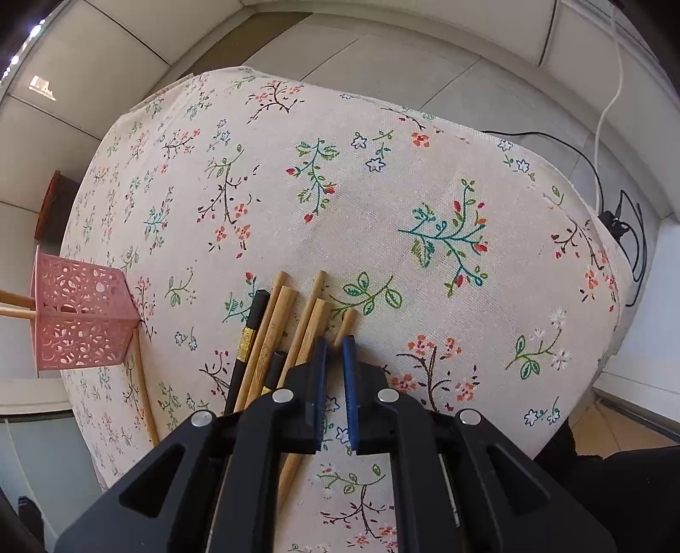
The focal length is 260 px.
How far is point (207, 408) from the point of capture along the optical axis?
0.145 meters

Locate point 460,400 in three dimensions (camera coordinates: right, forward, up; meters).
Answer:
(0.059, 0.104, -0.056)

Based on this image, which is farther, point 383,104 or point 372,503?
point 383,104

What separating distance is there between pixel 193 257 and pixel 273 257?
6.6 cm

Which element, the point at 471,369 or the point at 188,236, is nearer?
the point at 471,369

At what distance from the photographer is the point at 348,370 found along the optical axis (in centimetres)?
9.5

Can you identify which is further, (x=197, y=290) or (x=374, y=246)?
(x=197, y=290)

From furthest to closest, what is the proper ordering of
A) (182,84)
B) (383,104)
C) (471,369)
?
(182,84)
(383,104)
(471,369)

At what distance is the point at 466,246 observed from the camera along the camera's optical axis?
0.368 feet

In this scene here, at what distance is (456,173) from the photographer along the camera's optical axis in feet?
0.380

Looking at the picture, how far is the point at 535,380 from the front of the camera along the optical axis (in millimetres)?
93

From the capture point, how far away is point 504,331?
10.2 cm

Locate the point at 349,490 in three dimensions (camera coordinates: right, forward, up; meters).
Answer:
(0.008, 0.112, -0.117)

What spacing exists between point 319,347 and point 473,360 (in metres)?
0.071

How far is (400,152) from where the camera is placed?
0.125m

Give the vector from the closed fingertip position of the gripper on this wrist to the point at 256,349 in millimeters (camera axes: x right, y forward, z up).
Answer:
(-44, 3, 0)

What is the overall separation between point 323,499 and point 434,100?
22.78 inches

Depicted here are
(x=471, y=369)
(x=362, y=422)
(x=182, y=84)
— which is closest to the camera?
(x=362, y=422)

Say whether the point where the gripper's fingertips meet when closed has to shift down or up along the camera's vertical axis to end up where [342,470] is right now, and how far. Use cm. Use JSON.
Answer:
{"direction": "down", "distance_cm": 6.6}

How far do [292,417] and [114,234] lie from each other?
0.942 ft

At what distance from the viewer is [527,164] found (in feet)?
0.399

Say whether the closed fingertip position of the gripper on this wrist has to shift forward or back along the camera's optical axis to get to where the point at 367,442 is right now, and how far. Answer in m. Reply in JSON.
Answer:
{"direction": "back", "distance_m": 0.065}

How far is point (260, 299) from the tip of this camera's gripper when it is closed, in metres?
0.049

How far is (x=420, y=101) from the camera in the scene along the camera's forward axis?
1.294 ft

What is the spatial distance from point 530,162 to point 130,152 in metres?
0.414

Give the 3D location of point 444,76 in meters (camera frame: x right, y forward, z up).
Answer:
(0.224, 0.385, 0.424)

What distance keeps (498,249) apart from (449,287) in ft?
0.102
